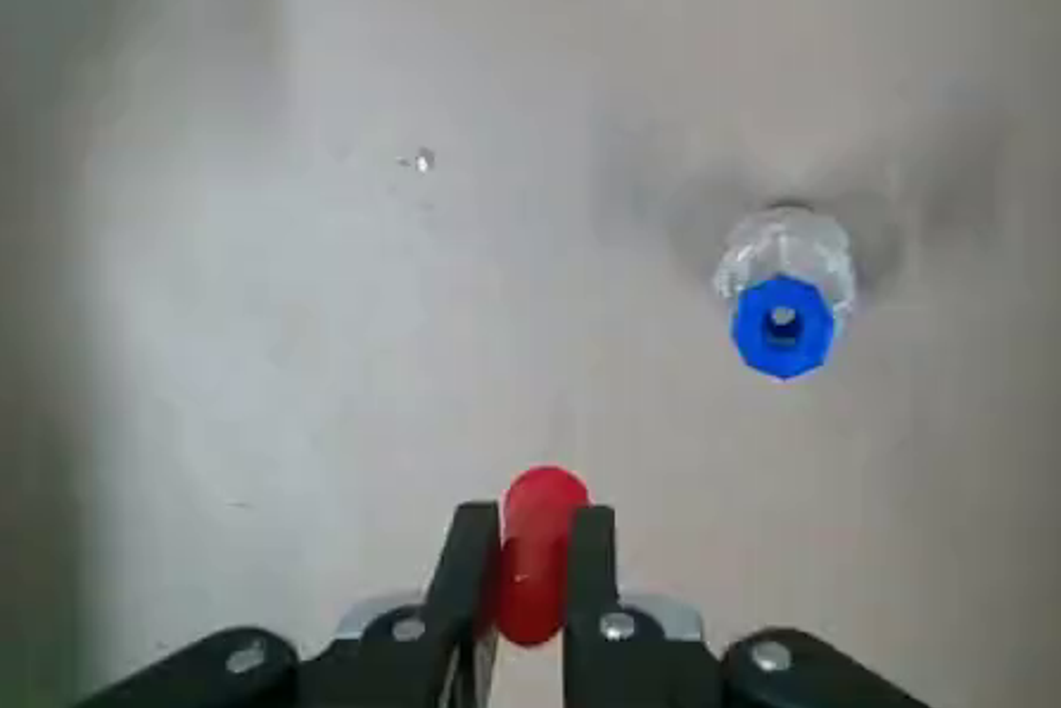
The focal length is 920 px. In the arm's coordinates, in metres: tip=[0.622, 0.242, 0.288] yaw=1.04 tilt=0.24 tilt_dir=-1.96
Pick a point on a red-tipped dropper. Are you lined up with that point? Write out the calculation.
Red-tipped dropper: at (539, 566)
Going straight down, the gripper lands at: (539, 549)
Offset right in the image ≈ 0.004 m
Offset up in the image ≈ 0.005 m
Image right, in the arm's axes = (cos(yaw), sin(yaw)) = (cos(1.04), sin(1.04)) = (0.506, 0.862)
Image up, in the arm's axes = (-sin(yaw), cos(yaw)) = (-0.862, 0.506)
Move = offset right × image right + offset up × image up = 0.004 × (0.506, 0.862) + 0.005 × (-0.862, 0.506) = (-0.002, 0.006) m
New position = tip + move = (0.622, 0.242) + (-0.002, 0.006) = (0.620, 0.248) m
Distance to move = √((-0.002)² + 0.006²) = 0.006 m
Lined up (within 0.02 m)? 0.006 < 0.02, so yes
